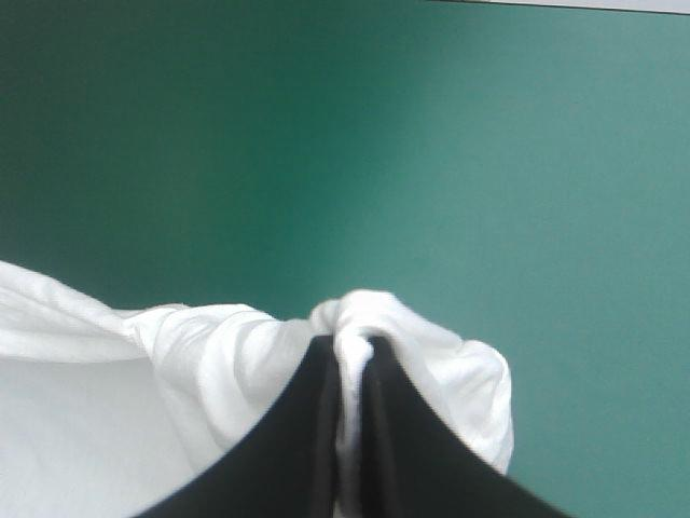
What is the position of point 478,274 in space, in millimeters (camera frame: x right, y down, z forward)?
(92, 28, 364)

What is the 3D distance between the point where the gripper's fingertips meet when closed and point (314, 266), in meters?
0.264

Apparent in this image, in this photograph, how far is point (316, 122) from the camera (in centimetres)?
43.8

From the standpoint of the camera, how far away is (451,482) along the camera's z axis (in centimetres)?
6.7

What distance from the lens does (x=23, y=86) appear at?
0.506 meters

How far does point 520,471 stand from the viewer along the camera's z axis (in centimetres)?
31.2

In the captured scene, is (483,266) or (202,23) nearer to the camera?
(483,266)

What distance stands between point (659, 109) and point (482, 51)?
5.49 inches

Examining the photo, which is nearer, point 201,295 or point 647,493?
point 647,493

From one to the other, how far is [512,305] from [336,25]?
0.291 metres

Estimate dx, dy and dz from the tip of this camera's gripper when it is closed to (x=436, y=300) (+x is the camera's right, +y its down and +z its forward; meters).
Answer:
(0.061, 0.013, 0.239)

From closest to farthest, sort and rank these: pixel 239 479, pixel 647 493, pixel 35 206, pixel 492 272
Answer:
pixel 239 479, pixel 647 493, pixel 492 272, pixel 35 206

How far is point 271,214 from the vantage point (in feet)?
1.340

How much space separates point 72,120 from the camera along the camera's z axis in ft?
1.572

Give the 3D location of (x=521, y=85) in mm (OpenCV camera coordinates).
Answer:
(140, -117, 422)

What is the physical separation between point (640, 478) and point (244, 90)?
0.399 m

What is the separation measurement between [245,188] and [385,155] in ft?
0.372

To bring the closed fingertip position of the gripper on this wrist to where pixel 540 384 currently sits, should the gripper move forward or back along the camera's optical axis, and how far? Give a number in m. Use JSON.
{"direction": "forward", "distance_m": 0.207}

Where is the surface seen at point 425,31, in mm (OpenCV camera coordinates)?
(70, -174, 460)

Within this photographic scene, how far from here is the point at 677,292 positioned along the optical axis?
33.9cm

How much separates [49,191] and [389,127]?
28.8 cm

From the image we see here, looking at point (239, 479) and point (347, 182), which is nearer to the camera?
point (239, 479)

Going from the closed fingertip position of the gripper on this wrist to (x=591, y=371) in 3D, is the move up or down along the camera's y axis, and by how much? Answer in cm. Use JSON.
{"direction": "down", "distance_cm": 5.2}

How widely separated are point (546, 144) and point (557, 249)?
8.5cm

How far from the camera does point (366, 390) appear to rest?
0.309ft

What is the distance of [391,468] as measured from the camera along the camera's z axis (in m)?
0.070

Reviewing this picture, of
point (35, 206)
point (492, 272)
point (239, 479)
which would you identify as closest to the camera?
point (239, 479)
